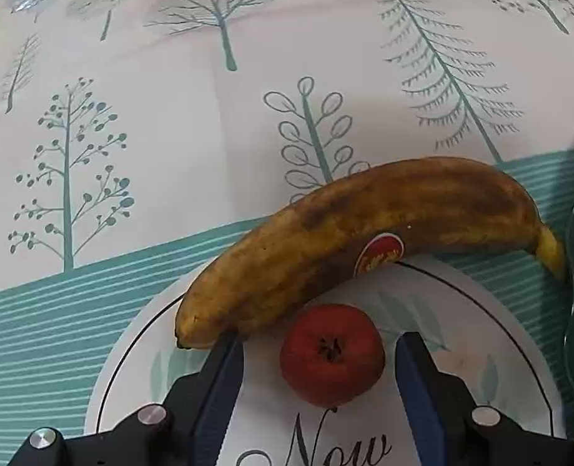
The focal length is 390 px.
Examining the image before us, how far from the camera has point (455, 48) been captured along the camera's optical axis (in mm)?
186

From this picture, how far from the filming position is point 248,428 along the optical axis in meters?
0.131

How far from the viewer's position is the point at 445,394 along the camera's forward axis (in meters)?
0.080

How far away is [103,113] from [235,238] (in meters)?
0.115

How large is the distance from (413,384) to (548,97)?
7.12 inches

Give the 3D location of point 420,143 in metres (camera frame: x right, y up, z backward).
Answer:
(0.060, 0.041, -0.165)

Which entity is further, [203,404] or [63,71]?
[63,71]

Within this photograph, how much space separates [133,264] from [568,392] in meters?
0.196

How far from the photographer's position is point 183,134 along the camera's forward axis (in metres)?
0.181

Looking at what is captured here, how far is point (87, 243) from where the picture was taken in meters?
0.166

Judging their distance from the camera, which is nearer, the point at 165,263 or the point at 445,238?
the point at 445,238

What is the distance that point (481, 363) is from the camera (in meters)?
0.129

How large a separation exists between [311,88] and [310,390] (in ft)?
0.460

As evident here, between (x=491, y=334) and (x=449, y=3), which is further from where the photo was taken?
(x=449, y=3)

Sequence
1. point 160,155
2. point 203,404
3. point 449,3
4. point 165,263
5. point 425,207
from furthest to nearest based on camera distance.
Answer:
point 449,3
point 160,155
point 165,263
point 425,207
point 203,404

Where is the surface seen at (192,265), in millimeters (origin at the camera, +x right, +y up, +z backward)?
(-40, -13, -156)

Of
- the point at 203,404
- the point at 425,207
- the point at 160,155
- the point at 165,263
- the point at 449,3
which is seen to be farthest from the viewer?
the point at 449,3

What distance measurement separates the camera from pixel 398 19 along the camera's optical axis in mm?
197

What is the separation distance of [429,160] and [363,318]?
0.200ft

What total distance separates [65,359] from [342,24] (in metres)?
0.228

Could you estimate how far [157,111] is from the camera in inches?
7.42

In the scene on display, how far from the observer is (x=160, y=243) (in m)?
0.161

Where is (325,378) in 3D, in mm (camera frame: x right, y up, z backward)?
(11, -44, -111)
